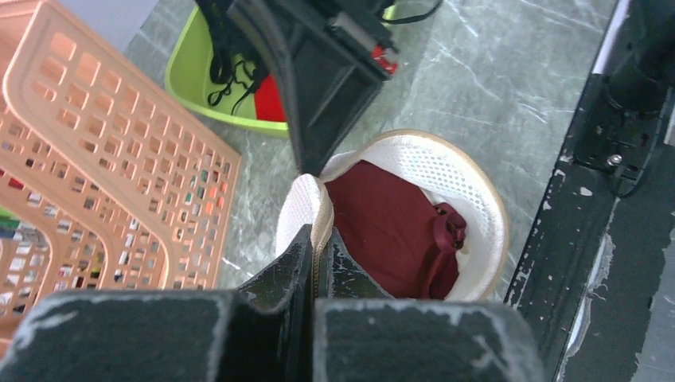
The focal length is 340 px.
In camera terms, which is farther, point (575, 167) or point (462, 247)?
point (575, 167)

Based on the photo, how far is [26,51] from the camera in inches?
8.65

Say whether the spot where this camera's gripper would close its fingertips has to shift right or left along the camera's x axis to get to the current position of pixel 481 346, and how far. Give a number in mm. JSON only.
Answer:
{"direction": "right", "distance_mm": 19}

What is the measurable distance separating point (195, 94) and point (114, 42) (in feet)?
0.826

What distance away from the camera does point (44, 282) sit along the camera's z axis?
1.256 feet

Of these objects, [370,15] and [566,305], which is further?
[566,305]

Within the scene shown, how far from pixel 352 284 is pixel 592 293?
0.353 meters

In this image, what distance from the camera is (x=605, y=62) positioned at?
399 millimetres

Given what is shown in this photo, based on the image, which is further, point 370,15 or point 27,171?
point 27,171

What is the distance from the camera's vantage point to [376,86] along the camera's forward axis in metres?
0.222

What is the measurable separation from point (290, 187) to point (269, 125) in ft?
0.308

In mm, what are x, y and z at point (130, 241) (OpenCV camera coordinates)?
(-243, 57, 400)

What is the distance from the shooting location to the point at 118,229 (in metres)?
0.386

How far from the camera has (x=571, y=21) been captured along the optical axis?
429 mm

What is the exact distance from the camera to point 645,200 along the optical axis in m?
0.344

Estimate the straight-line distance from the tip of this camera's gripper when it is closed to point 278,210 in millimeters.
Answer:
300

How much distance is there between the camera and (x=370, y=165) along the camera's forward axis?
278 mm

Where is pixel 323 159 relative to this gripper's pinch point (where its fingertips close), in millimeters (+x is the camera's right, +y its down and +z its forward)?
(-3, -40, 86)

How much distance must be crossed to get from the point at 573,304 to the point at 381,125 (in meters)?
0.286

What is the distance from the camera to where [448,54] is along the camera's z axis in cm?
45.5

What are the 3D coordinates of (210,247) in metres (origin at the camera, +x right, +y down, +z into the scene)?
(-0.155, 0.066, 0.421)

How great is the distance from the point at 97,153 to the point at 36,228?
0.768 ft

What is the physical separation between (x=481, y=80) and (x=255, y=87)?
11.83 inches

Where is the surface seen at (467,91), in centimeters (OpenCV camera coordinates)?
(16.5, -12.8, 43.2)

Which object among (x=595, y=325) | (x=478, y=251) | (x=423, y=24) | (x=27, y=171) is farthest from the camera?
(x=423, y=24)

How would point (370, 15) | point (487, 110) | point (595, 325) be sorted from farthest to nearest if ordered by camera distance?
point (487, 110) > point (595, 325) > point (370, 15)

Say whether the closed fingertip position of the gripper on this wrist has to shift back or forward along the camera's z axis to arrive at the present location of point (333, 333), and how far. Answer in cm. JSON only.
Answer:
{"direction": "back", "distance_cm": 11.7}
